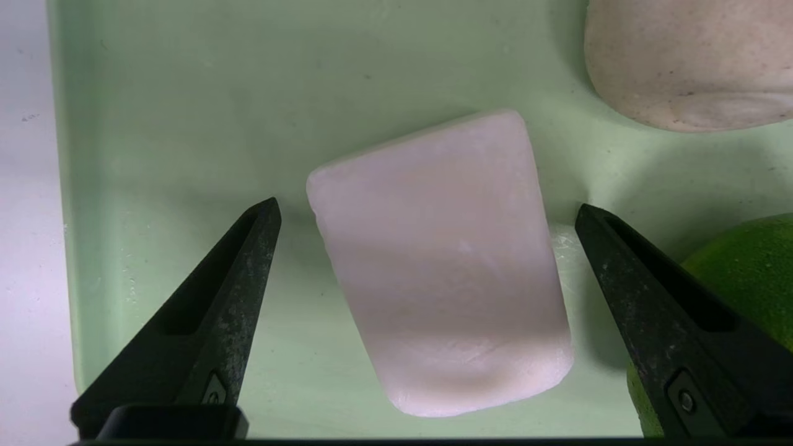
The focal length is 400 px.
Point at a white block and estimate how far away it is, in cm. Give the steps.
Pixel: (428, 203)
Edges: (347, 300), (549, 242)
Apparent size = sqrt((549 - 347)^2 + (300 - 242)^2) = 210 px
Real size: about 5.7 cm
Distance from the camera = focal length * real size / apparent size = 400 * 5.7 / 210 = 10.9 cm
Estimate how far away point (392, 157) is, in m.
0.099
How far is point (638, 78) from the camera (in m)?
0.092
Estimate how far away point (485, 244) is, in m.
0.105
